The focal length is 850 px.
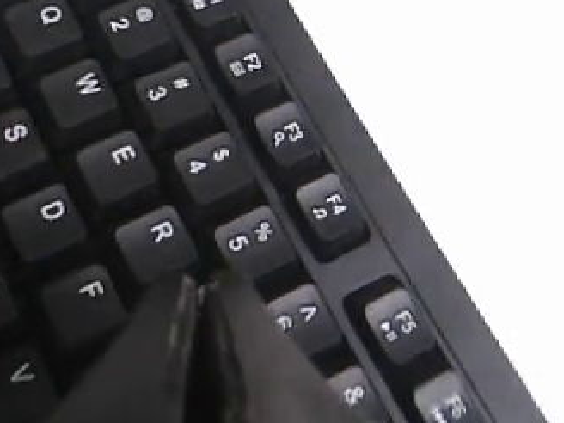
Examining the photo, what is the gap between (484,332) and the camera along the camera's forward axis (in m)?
0.191

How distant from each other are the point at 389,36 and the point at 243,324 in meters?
0.151

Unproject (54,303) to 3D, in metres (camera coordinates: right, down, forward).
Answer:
(-0.045, 0.018, 0.168)

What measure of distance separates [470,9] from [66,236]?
136mm

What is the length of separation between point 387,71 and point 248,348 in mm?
150

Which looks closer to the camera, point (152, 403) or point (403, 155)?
point (152, 403)

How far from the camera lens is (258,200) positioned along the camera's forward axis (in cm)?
18.6

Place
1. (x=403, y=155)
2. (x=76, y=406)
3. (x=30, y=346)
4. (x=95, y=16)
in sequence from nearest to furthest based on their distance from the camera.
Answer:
(x=76, y=406) → (x=30, y=346) → (x=95, y=16) → (x=403, y=155)

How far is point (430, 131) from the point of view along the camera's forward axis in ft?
0.752

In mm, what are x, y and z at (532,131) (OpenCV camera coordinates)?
(67, -22, 237)

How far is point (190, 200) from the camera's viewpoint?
181 mm

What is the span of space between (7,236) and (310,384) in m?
0.102

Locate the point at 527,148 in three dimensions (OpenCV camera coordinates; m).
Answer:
(0.065, -0.017, 0.235)

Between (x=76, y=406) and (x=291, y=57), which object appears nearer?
(x=76, y=406)

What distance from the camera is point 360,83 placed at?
0.748 ft

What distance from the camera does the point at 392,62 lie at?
232mm

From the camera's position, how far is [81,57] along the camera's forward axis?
0.186 metres

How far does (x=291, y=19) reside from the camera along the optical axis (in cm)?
20.1

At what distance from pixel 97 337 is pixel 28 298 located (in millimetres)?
16

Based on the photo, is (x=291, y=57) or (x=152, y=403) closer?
(x=152, y=403)

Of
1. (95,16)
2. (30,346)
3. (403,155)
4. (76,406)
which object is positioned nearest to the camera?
(76,406)

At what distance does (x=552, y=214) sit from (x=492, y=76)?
1.58 inches

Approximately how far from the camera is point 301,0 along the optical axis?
0.230 m
